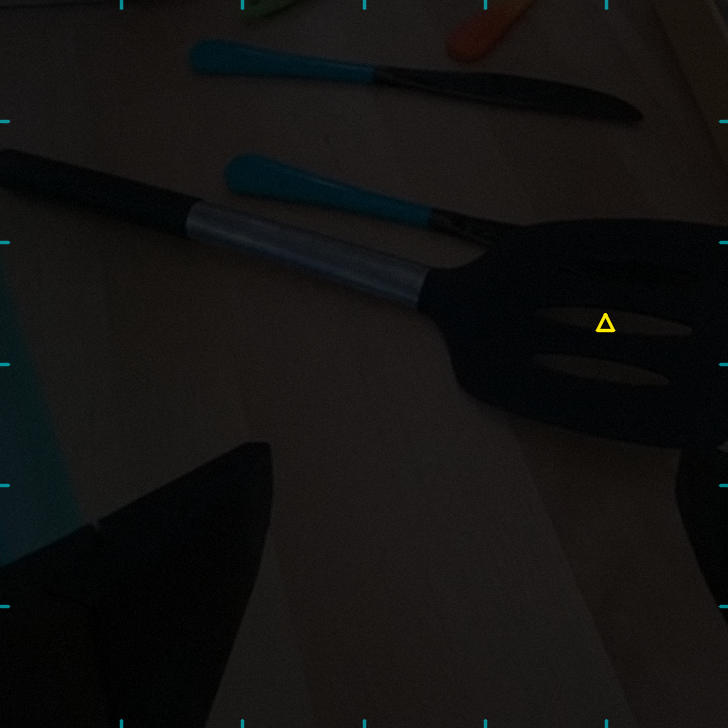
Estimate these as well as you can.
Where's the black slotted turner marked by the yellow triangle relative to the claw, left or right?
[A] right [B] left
A
